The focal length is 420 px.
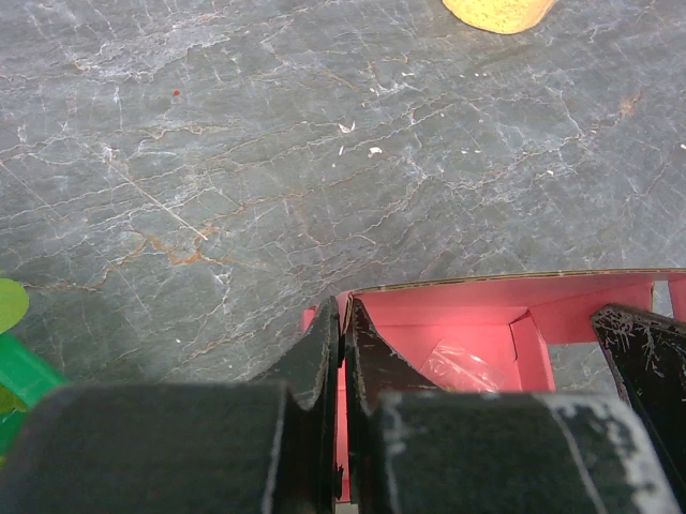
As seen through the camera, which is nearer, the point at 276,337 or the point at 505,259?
the point at 276,337

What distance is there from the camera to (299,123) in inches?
10.80

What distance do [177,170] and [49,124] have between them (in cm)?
7.7

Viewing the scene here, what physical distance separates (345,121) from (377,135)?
24mm

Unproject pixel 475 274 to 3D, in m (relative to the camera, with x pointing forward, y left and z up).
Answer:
(0.259, -0.077, -0.010)

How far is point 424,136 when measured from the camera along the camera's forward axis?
0.291m

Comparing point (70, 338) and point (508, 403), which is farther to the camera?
point (70, 338)

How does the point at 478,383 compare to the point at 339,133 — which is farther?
the point at 339,133

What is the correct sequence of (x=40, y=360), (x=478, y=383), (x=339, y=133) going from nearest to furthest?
(x=40, y=360)
(x=478, y=383)
(x=339, y=133)

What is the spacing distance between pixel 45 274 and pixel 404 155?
8.57 inches

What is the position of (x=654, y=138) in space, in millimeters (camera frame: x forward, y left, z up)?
(339, -248, 97)

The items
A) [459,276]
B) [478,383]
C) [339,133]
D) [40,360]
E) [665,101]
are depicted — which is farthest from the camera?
[665,101]

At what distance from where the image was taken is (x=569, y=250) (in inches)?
11.05

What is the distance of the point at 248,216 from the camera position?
0.243m

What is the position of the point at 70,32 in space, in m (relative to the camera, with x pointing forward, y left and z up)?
(0.265, 0.178, 0.144)

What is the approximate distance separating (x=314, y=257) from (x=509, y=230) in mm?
131

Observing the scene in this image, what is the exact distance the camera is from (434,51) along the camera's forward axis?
32.5 centimetres

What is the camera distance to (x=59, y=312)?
0.673 ft

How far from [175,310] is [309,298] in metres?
0.070

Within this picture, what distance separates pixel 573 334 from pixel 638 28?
368mm

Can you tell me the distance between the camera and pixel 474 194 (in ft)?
0.923

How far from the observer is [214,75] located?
27.5 cm

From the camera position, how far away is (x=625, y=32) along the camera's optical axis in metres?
0.385
